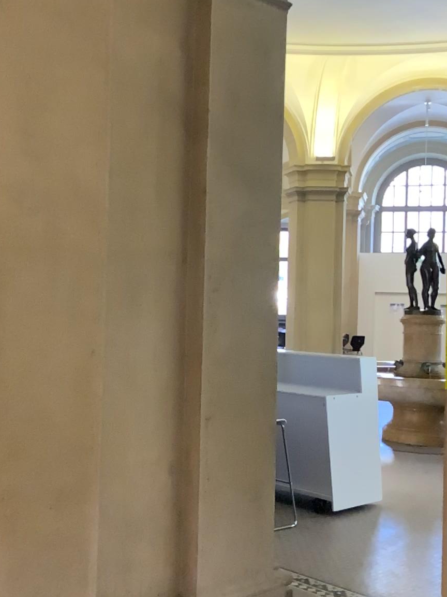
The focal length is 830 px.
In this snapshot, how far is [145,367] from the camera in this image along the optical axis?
356cm

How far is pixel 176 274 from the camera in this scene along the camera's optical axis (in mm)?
3681

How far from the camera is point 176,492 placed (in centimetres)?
368

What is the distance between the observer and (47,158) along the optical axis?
3007mm

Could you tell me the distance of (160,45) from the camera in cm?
362

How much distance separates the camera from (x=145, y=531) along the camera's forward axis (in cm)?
355

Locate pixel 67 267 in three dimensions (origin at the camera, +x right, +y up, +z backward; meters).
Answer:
(-0.59, 0.12, -3.11)

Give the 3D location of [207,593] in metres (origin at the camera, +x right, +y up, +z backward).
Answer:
(-0.07, -1.31, -3.72)

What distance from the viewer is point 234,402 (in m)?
3.81

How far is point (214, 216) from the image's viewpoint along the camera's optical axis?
374 cm

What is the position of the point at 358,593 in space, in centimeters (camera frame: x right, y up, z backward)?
(73, -159, -455)

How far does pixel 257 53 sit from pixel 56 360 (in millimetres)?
1752

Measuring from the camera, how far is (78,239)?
3.16m
